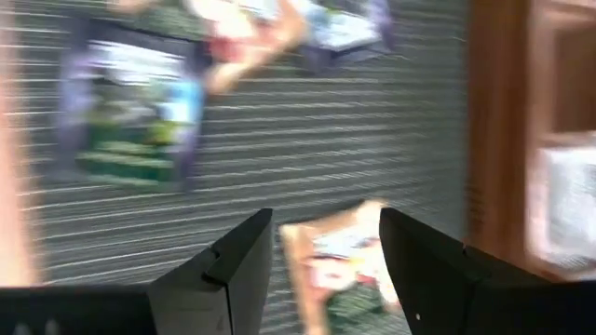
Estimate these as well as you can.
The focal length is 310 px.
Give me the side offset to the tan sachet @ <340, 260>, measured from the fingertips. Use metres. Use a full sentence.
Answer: Measured left/right from the fingertips, the tan sachet @ <340, 260> sits 0.012 m to the right.
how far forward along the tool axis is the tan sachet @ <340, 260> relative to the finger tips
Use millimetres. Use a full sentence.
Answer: To be level with the tan sachet @ <340, 260>, the gripper must still advance 58 mm.
